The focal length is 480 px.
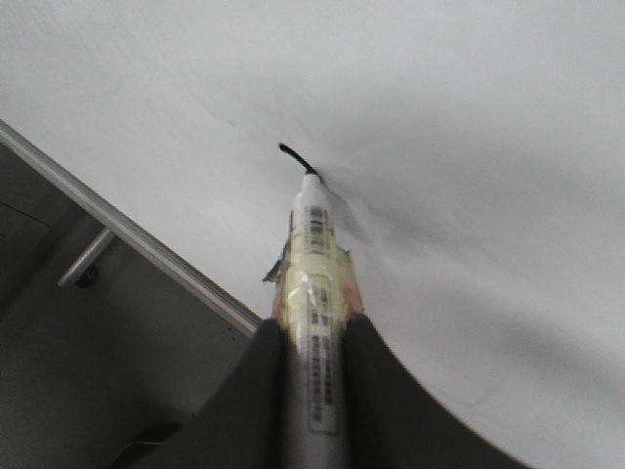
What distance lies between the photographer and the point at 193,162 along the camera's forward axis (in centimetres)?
22.1

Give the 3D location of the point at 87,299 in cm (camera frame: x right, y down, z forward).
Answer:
(-58.0, 19.0, 121.9)

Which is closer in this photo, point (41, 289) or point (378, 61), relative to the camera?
point (378, 61)

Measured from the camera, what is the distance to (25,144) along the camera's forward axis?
324 millimetres

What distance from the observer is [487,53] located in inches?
4.62

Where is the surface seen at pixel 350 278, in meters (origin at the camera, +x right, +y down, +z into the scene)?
(0.009, 0.015, 0.134)

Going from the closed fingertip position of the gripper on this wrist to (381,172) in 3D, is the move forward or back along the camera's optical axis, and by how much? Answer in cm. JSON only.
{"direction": "forward", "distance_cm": 4.0}

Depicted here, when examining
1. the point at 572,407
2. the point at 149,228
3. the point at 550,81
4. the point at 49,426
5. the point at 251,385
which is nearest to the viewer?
the point at 251,385

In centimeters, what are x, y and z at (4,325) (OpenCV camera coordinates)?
(-79.6, 25.9, 122.9)

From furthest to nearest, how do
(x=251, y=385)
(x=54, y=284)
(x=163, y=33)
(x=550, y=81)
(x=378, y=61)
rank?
(x=54, y=284) > (x=163, y=33) > (x=378, y=61) > (x=550, y=81) > (x=251, y=385)

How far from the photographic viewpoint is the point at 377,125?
0.148m

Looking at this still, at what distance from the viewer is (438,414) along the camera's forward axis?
74 millimetres

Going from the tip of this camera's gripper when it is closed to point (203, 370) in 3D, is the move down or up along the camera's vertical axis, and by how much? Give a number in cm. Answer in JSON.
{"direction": "down", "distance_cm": 30.8}

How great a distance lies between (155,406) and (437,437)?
1.176 metres

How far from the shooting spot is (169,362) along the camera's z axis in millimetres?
1135

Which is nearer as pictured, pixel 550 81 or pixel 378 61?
pixel 550 81

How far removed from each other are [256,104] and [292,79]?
0.072ft

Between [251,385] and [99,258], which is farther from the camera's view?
[99,258]

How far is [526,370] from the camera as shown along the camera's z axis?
0.542 feet

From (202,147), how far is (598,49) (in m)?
0.154

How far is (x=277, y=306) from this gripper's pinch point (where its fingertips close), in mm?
16

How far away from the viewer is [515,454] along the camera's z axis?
19.2 cm

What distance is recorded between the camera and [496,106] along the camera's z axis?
123 mm

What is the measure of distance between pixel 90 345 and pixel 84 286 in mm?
151

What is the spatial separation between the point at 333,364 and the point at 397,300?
0.292ft

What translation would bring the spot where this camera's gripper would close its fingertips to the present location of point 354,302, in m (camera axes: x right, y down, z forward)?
(0.010, -0.011, 0.012)

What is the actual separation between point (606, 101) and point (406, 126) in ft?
0.168
